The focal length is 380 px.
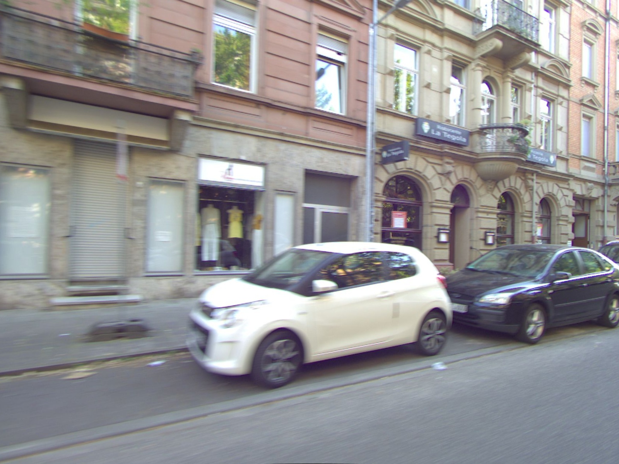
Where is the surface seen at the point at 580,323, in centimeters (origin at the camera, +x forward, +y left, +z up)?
(705, -508, -166)

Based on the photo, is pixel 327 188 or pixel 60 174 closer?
pixel 60 174

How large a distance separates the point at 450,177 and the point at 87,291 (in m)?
11.0

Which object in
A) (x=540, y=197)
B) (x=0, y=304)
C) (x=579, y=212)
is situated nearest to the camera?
(x=0, y=304)

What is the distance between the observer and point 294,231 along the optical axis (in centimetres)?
989

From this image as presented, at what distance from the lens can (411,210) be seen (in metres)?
13.1

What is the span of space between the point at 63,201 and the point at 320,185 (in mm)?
6014

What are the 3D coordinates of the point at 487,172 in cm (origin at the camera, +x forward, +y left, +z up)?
(1337, -629, 204)

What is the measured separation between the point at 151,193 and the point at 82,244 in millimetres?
1676

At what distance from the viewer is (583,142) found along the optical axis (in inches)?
696

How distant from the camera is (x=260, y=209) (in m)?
9.57

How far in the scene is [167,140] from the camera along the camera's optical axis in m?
8.11

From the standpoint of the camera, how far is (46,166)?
23.9 ft

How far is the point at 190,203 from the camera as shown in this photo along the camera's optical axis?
8.59m

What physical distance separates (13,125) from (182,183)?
307 cm

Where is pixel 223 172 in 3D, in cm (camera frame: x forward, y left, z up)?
(899, 202, 134)

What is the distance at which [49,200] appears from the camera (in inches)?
286

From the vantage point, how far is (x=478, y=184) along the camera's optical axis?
13.7 m

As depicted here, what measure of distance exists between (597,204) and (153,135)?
1979 cm

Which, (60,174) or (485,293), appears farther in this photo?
(60,174)

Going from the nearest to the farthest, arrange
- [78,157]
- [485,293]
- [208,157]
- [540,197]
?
[485,293]
[78,157]
[208,157]
[540,197]

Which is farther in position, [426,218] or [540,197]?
[540,197]

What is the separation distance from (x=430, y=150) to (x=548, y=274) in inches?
274
